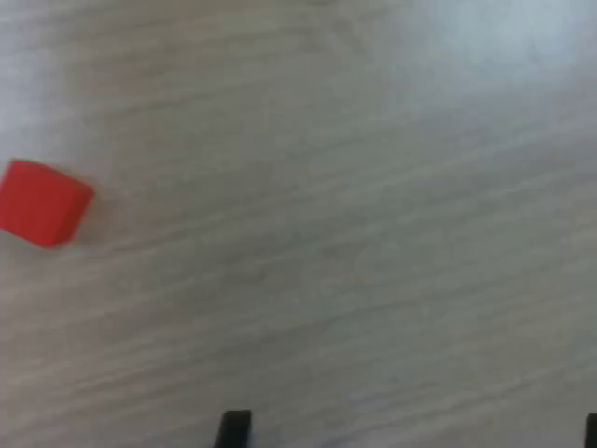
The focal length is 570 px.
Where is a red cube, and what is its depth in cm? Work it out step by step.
Pixel: (44, 203)
Edge pixels: (23, 238), (55, 170)
Span in the image = sqrt((55 - 23)^2 + (238 - 170)^2) = 75 px
Physical span: about 2.7 cm
Distance = focal length * physical span / span in the image = 570 * 2.7 / 75 = 20.5 cm
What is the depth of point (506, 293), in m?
0.248
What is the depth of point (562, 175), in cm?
24.5
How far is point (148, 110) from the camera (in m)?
0.228
